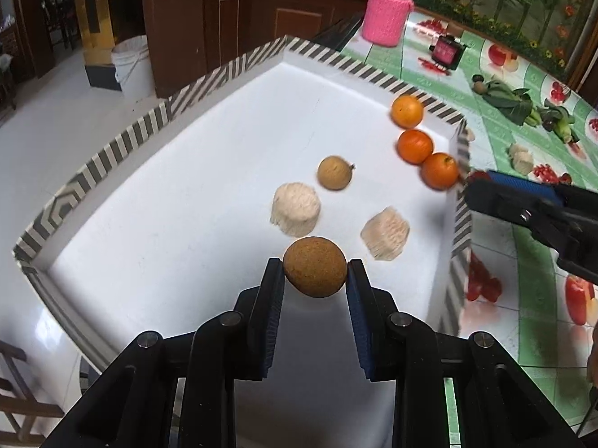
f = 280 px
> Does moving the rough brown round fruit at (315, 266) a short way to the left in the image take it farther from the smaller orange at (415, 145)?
yes
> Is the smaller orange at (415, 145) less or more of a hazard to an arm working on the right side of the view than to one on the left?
more
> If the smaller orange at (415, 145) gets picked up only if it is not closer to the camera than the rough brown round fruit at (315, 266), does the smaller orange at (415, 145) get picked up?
yes
